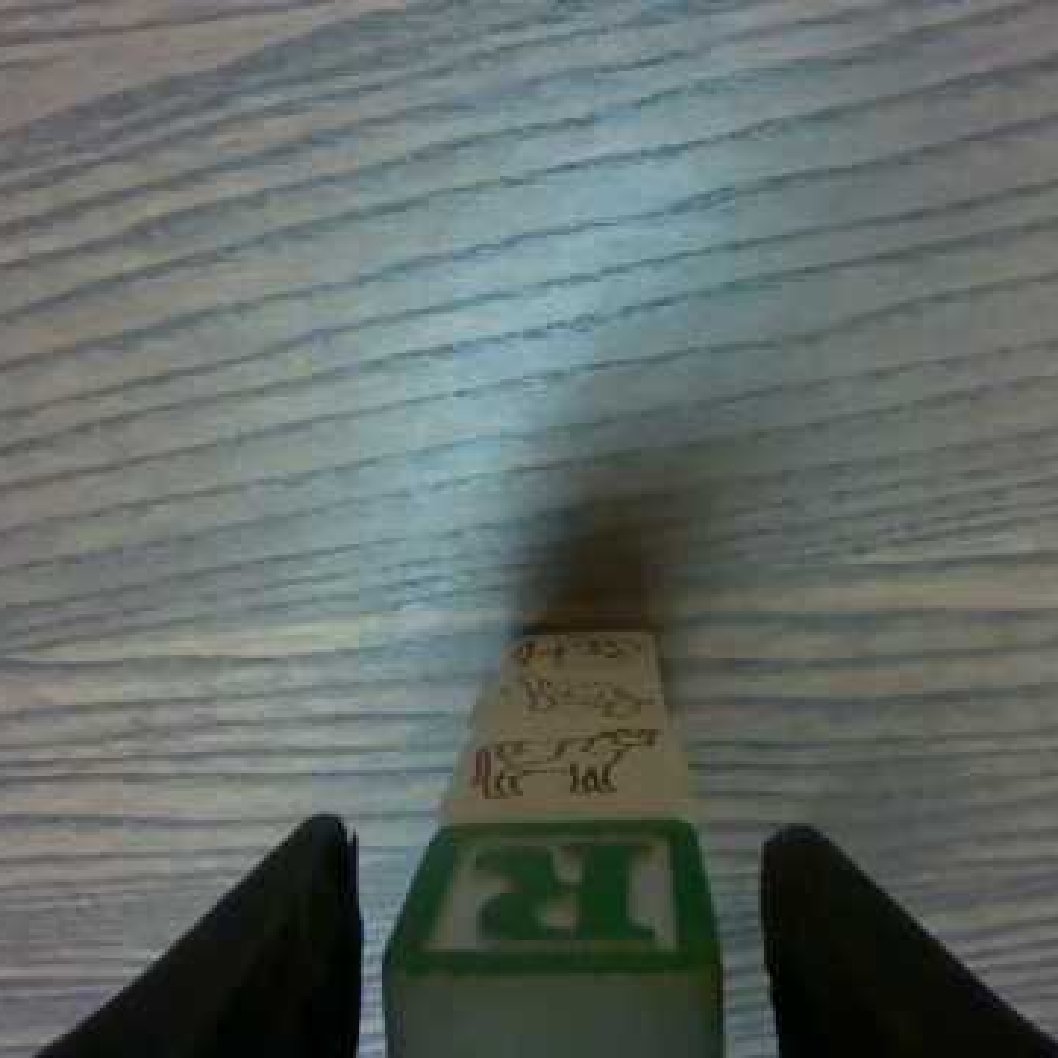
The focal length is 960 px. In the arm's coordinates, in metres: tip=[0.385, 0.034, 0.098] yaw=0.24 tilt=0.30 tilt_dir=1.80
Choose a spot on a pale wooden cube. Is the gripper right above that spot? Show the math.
Pale wooden cube: pixel (551, 956)
Going straight down, the gripper lands at: (582, 874)
Error right in the picture ≈ -0.002 m
Error up in the picture ≈ -0.001 m
Picture right, in the arm's axes = (cos(yaw), sin(yaw)) = (cos(0.24), sin(0.24)) = (0.971, 0.238)
Picture up, in the arm's axes = (-sin(yaw), cos(yaw)) = (-0.238, 0.971)
Move = error right * picture right + error up * picture up = -0.002 * (0.971, 0.238) + (-0.001) * (-0.238, 0.971) = (-0.002, -0.001) m
New position = tip + move = (0.385, 0.034) + (-0.002, -0.001) = (0.383, 0.033) m
Distance to move = sqrt((-0.002)^2 + (-0.001)^2) = 0.002 m
Lined up (within 0.02 m)? 0.002 < 0.02, so yes
